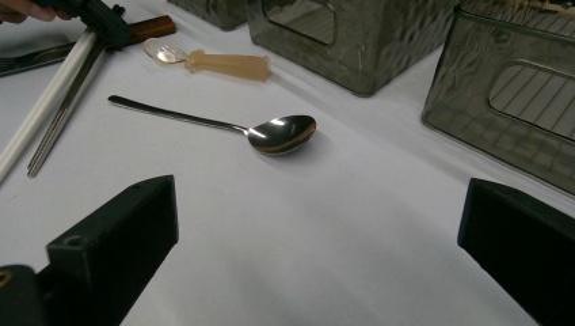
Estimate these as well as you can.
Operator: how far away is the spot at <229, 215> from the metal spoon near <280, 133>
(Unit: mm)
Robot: 61
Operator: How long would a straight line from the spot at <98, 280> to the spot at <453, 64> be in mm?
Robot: 195
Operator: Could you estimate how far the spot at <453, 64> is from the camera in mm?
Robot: 173
